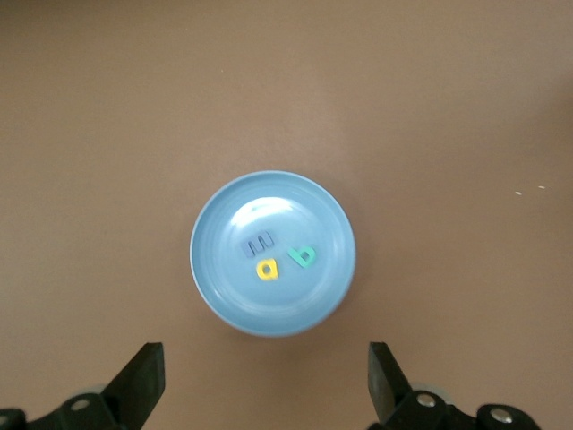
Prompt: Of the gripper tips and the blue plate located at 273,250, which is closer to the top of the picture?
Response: the blue plate located at 273,250

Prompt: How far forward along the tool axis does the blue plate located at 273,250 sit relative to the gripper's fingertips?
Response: 27.0 cm

